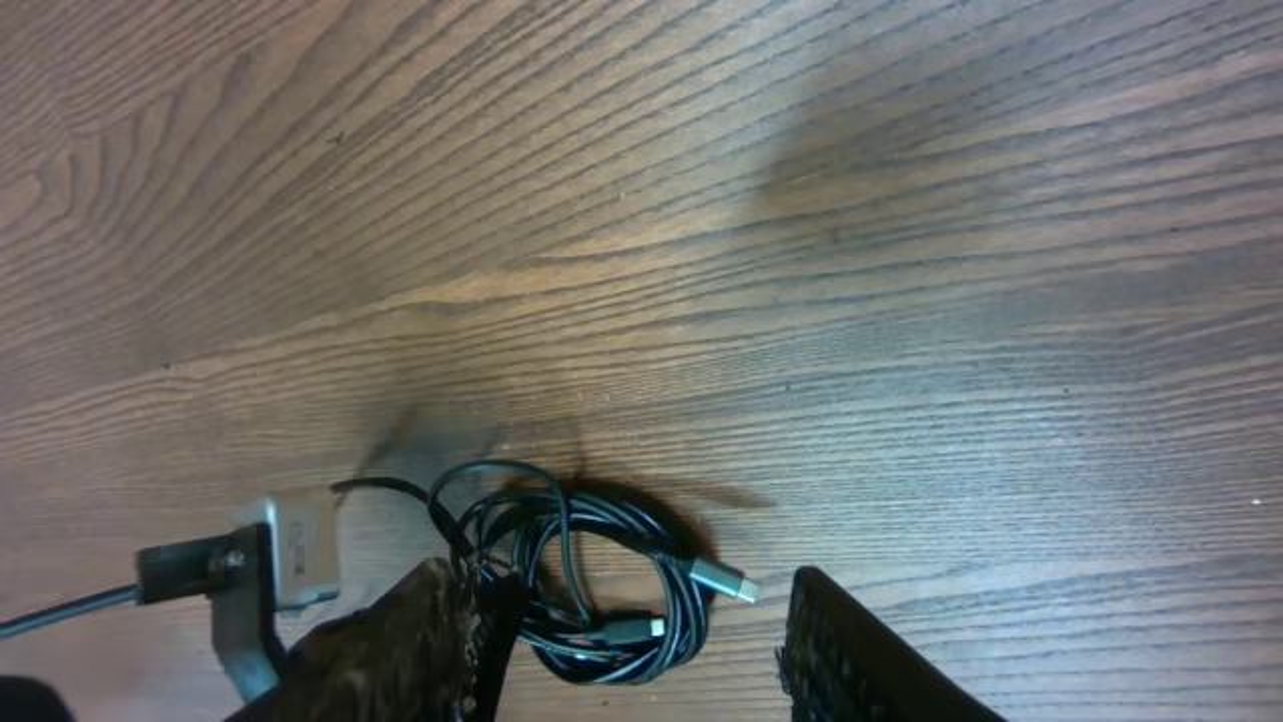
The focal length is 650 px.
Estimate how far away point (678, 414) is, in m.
0.276
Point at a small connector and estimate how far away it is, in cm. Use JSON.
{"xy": [710, 572], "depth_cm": 29.2}
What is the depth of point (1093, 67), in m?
0.184
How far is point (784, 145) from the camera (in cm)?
22.0
